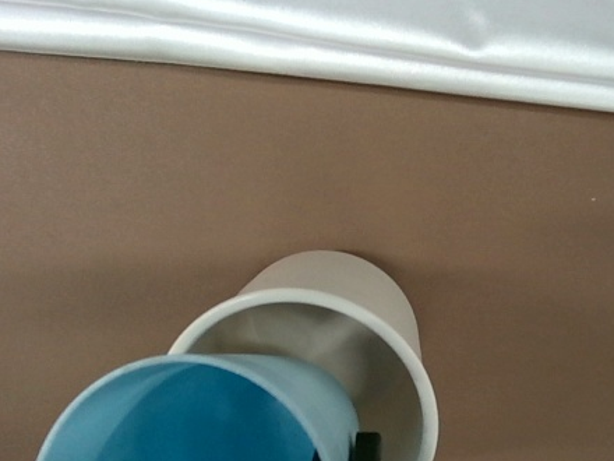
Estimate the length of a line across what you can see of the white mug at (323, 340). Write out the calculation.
Physical size ≈ 8.1 cm
Opposite edges: (241, 289), (437, 412)
Size in pixels = √((437 - 241)² + (412 - 289)²) = 231 px
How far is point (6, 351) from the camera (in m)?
0.262
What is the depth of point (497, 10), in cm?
22.5
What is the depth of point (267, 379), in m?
0.136
